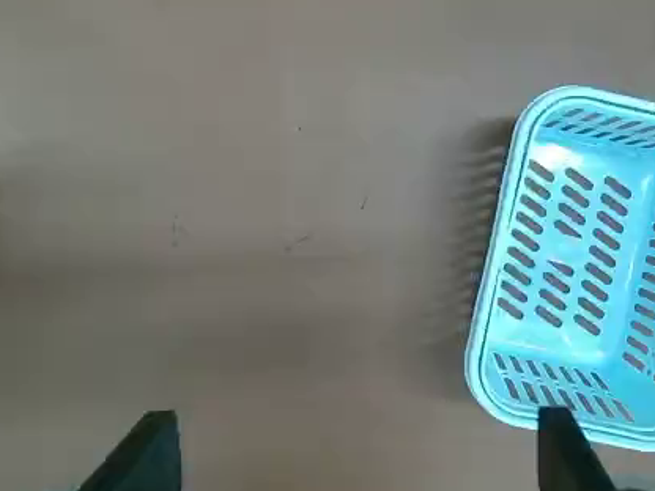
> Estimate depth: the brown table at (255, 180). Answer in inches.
~24.7in
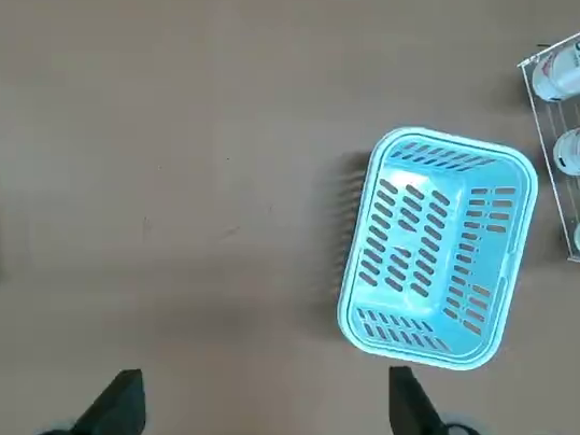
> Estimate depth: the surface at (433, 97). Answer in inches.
~24.6in
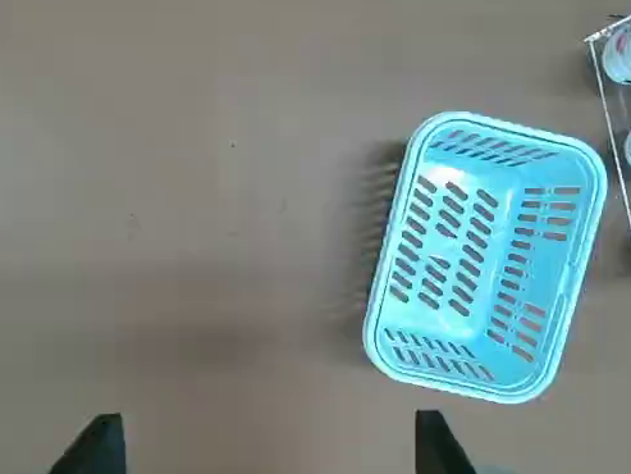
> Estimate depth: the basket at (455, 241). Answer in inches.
~25.2in
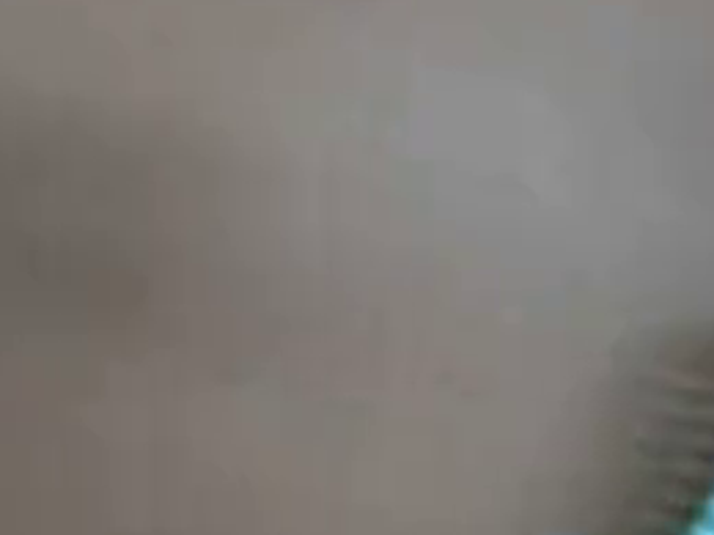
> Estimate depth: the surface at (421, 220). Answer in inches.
~21.0in
